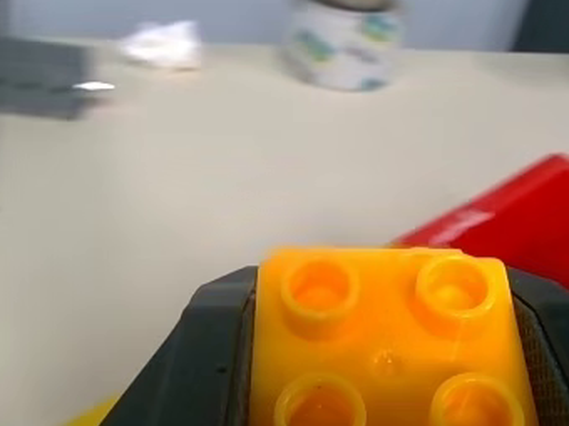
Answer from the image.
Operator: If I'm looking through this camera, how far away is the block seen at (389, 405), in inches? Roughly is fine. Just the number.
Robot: 3
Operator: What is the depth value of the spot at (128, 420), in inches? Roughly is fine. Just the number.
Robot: 3
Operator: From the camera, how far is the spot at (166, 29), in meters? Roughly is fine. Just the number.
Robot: 0.50
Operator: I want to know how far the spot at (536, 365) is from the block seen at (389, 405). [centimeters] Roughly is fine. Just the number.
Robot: 2
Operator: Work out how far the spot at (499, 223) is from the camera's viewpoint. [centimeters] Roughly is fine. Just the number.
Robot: 25
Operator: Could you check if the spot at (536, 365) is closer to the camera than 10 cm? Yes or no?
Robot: yes
